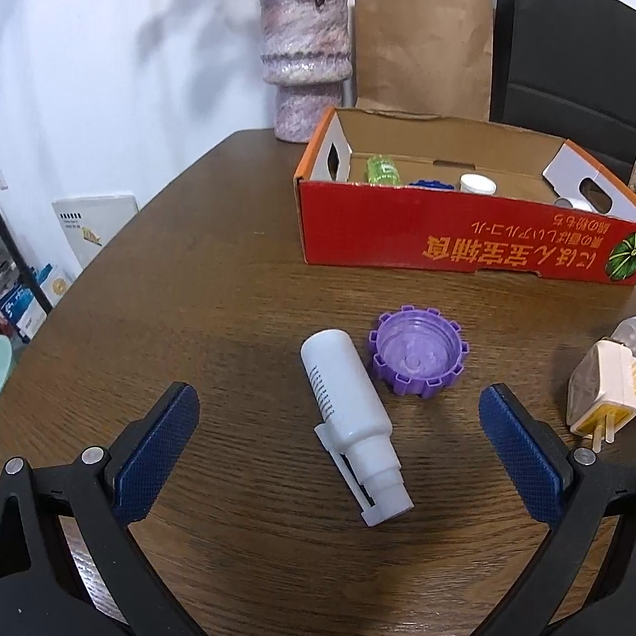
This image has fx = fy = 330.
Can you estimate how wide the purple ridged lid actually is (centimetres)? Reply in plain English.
Best guess: 5.1 cm.

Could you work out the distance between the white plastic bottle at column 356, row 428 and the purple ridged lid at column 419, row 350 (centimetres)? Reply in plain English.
Around 6.0 cm.

